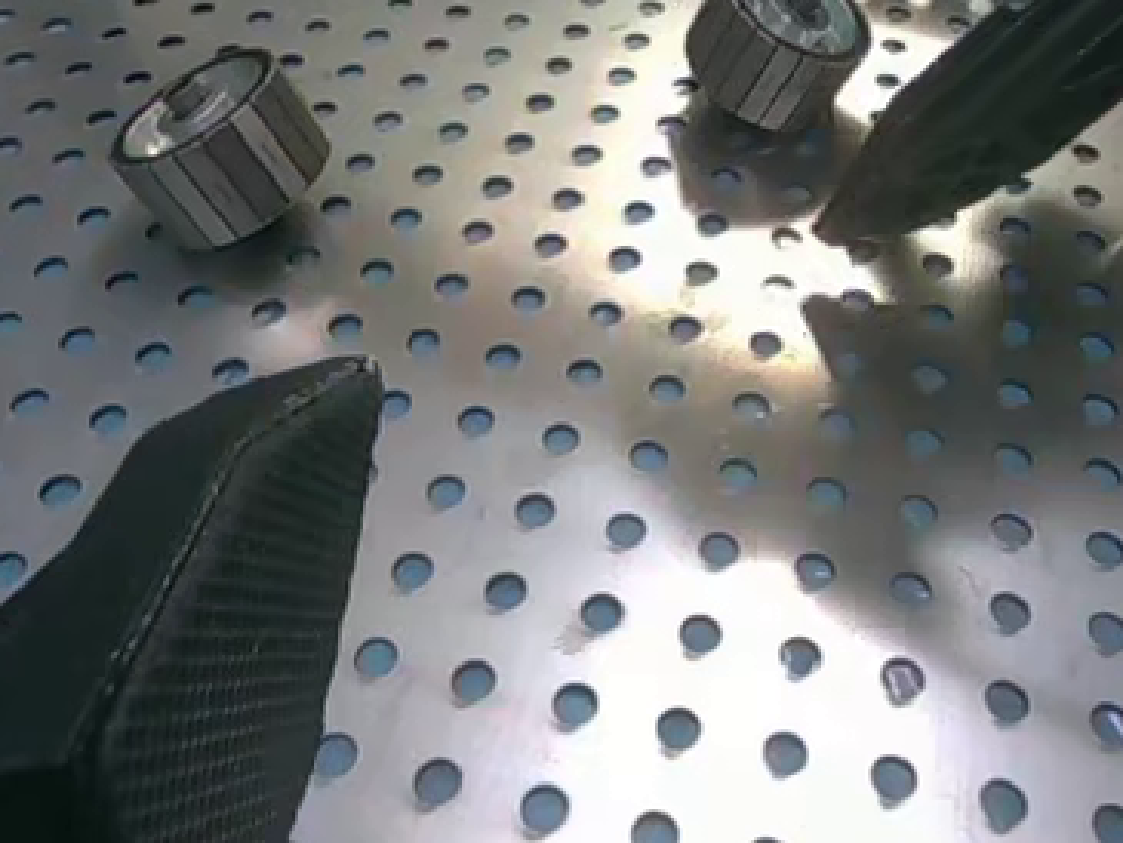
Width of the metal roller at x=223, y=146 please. 3.3 cm.
